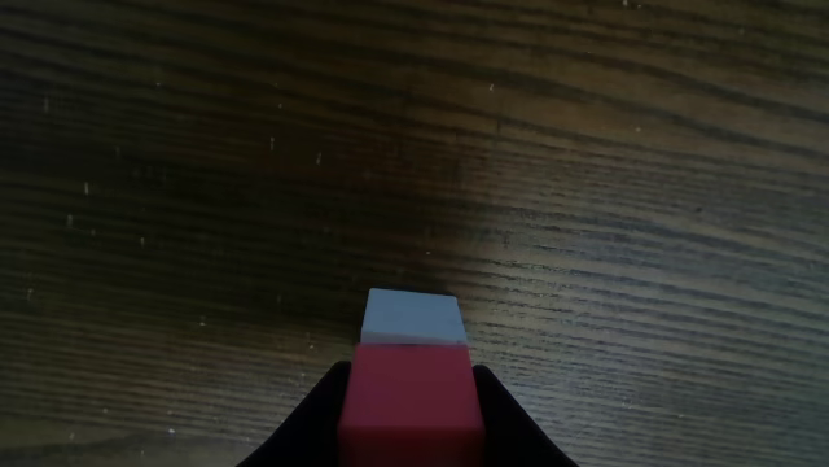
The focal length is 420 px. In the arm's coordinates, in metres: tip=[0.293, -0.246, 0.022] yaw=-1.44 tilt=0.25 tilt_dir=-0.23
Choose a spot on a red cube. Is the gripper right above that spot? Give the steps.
Red cube: pixel (409, 419)
Going straight down, the gripper lands at: (406, 390)
Offset right in the picture ≈ 0.001 m
Offset up in the picture ≈ 0.008 m (measured in the arm's xy plane; from this camera angle, the point appears below the landing spot)
Picture right, in the arm's axes = (cos(yaw), sin(yaw)) = (cos(-1.44), sin(-1.44)) = (0.130, -0.991)
Picture up, in the arm's axes = (-sin(yaw), cos(yaw)) = (0.991, 0.130)
Move = offset right × picture right + offset up × picture up = 0.001 × (0.130, -0.991) + 0.008 × (0.991, 0.130) = (0.008, 0.000) m
New position = tip + move = (0.293, -0.246) + (0.008, 0.000) = (0.301, -0.246) m
Length of the move = √(0.008² + 0.000²) = 0.008 m
Lined up (within 0.02 m)? 0.008 < 0.02, so yes
